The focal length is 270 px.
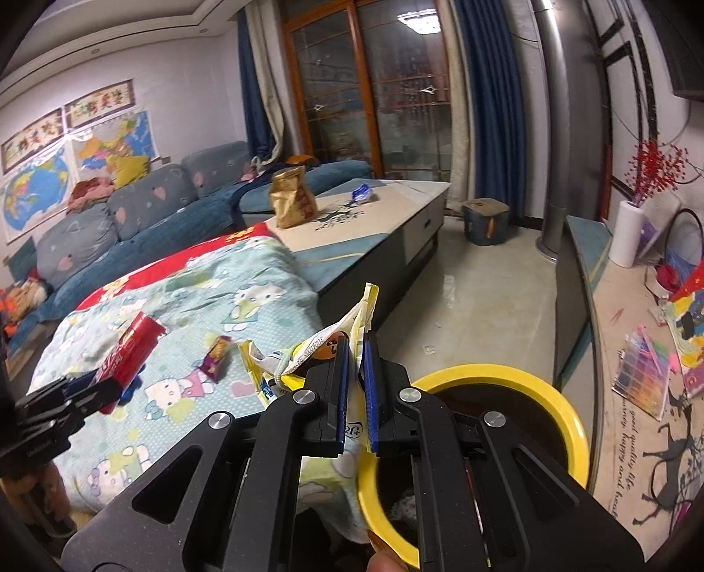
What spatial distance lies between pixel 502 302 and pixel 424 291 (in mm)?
396

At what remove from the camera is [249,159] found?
9.277 feet

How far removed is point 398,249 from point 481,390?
82.6 centimetres

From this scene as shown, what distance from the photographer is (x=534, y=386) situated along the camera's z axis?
27.0 centimetres

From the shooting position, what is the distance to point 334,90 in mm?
2188

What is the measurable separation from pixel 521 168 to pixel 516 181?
0.11 m

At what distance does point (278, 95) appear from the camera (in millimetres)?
2323

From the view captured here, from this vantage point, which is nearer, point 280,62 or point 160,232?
point 160,232

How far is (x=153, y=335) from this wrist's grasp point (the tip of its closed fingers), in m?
0.16

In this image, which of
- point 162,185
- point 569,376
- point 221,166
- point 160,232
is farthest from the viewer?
point 221,166

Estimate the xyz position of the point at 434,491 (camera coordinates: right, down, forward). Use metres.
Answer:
(0.018, 0.046, 0.043)

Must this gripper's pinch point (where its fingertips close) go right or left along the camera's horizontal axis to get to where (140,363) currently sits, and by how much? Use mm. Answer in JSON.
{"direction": "left", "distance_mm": 163}

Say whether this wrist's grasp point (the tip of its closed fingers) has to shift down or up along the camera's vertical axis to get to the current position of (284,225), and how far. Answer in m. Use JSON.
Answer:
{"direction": "up", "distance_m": 0.277}

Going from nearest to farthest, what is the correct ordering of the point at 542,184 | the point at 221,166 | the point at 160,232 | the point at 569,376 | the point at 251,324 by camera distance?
the point at 251,324 < the point at 569,376 < the point at 542,184 < the point at 160,232 < the point at 221,166

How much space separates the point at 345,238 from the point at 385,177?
175.9 centimetres

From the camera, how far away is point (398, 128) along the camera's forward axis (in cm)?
216.3

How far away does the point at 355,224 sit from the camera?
107.1cm

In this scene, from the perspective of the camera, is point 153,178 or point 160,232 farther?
point 153,178

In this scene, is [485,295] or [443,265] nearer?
[485,295]

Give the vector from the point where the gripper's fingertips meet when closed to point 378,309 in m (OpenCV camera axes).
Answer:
(0.106, 0.080, 0.962)

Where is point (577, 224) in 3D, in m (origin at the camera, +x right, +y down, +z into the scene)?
(0.904, -0.222, 0.788)

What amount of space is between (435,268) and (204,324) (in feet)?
4.26

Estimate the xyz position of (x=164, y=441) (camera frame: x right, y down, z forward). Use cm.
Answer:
(-21.4, 18.4, 21.3)

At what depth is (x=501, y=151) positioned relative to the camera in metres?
1.47

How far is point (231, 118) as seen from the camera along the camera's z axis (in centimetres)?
285.0

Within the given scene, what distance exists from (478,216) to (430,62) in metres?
1.42

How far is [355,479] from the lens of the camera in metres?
0.21
